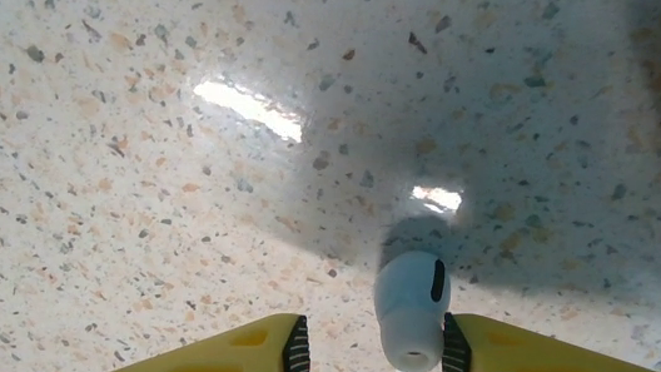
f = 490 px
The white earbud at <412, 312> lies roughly 0.9cm from the fingertips.
